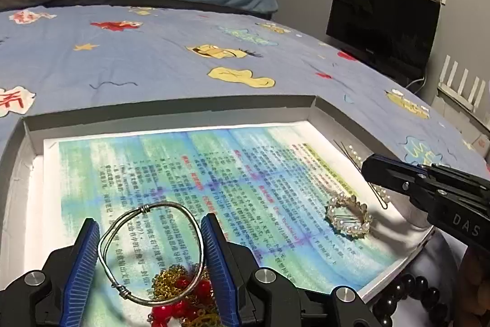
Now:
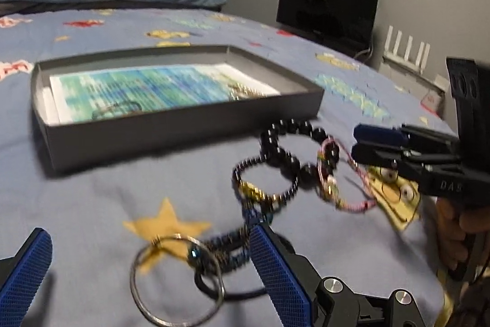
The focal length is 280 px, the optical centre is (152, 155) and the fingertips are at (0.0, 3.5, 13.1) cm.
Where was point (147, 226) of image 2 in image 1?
out of view
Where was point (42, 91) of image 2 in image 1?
[27, 171]
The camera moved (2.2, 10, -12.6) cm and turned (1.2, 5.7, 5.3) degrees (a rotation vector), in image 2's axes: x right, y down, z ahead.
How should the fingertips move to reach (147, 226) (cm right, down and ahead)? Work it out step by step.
Match in image 1: out of view, so can't triangulate
Depth by eye ~ 15.7 cm
Right of the camera = (x - centre x) * depth / focal length = (147 - 152) * 15.7 / 280 = -0.3 cm
Down from the camera = (y - centre y) * depth / focal length = (226 - 155) * 15.7 / 280 = 4.0 cm
Offset = (right, down, depth) - fingertips = (-0.3, 4.0, 15.7) - (0.0, 3.5, 13.1) = (-0.3, 0.5, 2.6) cm
If I closed now, would that point be between the fingertips? no
